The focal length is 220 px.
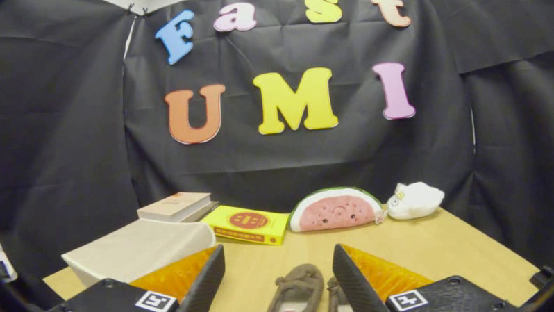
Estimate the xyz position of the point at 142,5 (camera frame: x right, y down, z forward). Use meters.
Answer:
(-1.159, -1.426, 1.166)

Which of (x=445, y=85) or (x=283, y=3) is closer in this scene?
(x=445, y=85)

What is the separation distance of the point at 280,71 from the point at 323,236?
2.726 ft

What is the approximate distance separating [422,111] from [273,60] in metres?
0.78

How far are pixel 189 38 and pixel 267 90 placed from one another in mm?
661

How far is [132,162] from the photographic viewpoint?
41.99 inches

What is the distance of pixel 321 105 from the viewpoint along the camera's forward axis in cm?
96.9

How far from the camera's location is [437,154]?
2.867 ft

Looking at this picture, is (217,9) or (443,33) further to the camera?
(217,9)

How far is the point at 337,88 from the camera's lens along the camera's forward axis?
3.132 feet

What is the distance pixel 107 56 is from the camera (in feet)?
3.10

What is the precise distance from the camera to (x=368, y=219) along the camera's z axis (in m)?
0.65

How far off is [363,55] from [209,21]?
35.84 inches

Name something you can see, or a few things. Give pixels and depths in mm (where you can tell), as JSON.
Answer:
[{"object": "table", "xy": [459, 255]}, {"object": "watermelon cushion", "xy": [335, 210], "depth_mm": 652}]

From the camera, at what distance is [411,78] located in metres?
0.88

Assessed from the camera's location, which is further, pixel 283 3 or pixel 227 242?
pixel 283 3

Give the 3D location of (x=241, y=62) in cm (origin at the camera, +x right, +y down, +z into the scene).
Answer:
(-18.3, -53.1, 102.2)

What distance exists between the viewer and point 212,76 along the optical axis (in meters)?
1.05
